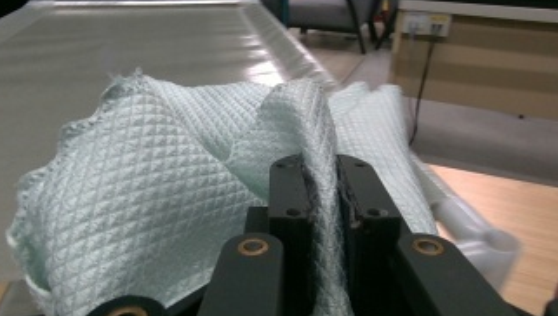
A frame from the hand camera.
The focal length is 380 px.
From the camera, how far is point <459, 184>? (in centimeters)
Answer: Approx. 47.9 centimeters.
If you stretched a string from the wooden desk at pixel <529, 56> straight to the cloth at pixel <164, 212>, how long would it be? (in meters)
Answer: Approx. 1.617 meters.
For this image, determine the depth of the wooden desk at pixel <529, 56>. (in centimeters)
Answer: Approx. 136.2 centimeters.
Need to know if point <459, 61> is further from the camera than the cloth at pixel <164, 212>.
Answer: Yes.
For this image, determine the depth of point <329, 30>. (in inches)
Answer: Approx. 135.0 inches.
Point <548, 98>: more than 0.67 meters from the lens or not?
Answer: Yes.
